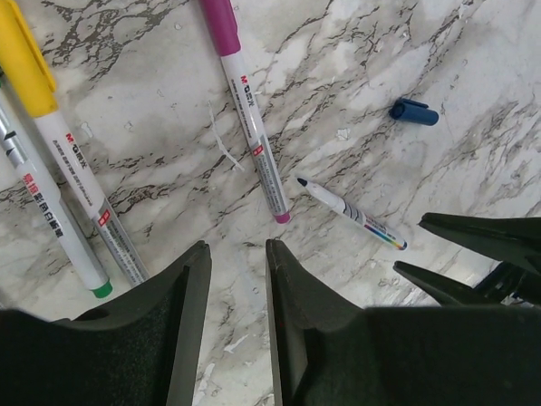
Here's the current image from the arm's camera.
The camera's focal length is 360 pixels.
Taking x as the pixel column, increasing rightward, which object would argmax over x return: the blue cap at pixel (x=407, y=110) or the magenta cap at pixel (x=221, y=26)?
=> The blue cap.
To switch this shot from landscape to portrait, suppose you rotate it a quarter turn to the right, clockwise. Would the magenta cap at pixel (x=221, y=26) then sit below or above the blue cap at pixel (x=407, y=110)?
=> Above.
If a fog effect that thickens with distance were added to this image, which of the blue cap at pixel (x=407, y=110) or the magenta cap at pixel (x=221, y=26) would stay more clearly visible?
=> The magenta cap.
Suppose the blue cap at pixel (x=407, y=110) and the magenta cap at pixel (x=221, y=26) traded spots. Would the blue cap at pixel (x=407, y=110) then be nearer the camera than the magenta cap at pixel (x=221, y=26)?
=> Yes.
